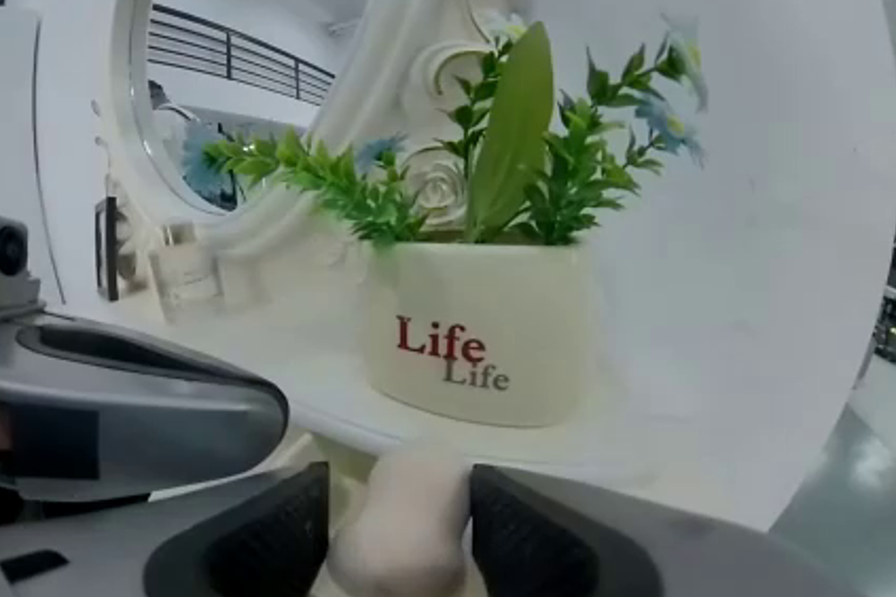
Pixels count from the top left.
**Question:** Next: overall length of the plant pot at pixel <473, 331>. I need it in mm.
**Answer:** 102 millimeters.

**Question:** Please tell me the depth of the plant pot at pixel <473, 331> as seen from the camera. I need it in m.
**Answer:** 0.122 meters.

